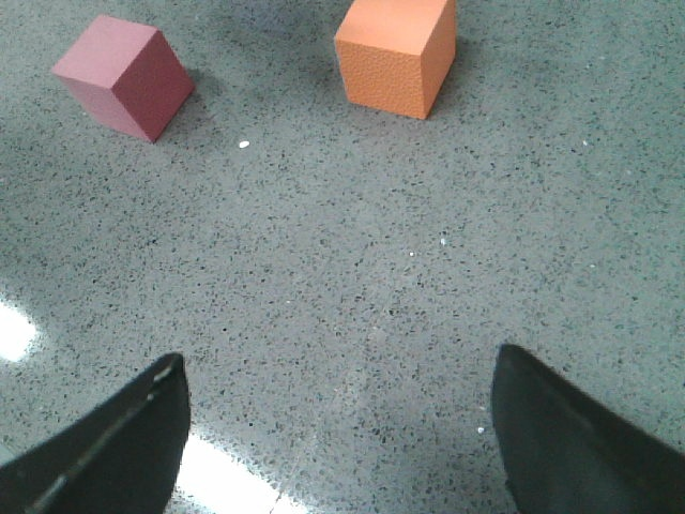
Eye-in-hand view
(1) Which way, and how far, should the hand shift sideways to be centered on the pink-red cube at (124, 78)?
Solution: Just about 152 millimetres to the left.
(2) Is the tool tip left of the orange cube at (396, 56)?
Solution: yes
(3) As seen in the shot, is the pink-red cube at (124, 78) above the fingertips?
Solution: Yes.
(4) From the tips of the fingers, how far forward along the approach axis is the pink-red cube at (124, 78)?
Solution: Approx. 281 millimetres.
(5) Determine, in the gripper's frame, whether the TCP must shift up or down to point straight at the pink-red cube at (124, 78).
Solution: Move up.
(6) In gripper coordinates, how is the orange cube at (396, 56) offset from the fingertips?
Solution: Shift 31 millimetres to the right, 65 millimetres up and 250 millimetres forward.
